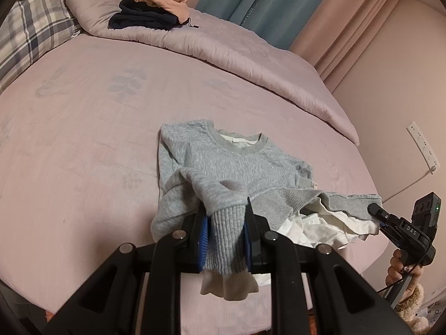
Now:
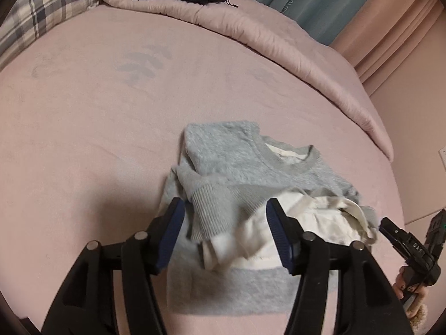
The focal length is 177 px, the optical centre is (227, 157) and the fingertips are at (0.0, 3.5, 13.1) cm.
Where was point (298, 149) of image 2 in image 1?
[249, 137]
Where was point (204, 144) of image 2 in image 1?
[174, 137]
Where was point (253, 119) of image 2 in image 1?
[209, 117]
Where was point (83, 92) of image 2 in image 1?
[84, 108]
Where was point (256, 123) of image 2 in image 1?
[211, 120]
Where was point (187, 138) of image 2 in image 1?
[163, 134]
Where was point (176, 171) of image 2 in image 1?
[157, 154]
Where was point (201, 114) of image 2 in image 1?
[171, 117]
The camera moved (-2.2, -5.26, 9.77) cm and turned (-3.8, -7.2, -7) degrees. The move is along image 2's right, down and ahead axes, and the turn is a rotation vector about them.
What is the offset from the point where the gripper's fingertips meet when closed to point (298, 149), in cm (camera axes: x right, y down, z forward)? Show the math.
In image 1: (249, 137)
Lens distortion: too large to triangulate
Depth by eye ≈ 30.6 cm
Right of the camera ≈ 13.0 cm
Down from the camera ≈ -1.4 cm
Offset = (right, down, depth) − fingertips = (13.0, -1.4, 30.6) − (0.0, 3.5, 13.1) = (13.0, -4.9, 17.5) cm
Between the fingers? no
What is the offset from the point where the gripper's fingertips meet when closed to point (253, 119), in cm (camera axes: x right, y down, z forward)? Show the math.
In image 1: (209, 117)
Lens distortion: too large to triangulate
Depth by eye ≈ 30.5 cm
Right of the camera ≈ 4.7 cm
Down from the camera ≈ -6.7 cm
Offset = (right, down, depth) − fingertips = (4.7, -6.7, 30.5) − (0.0, 3.5, 13.1) = (4.7, -10.2, 17.4) cm
Between the fingers? no
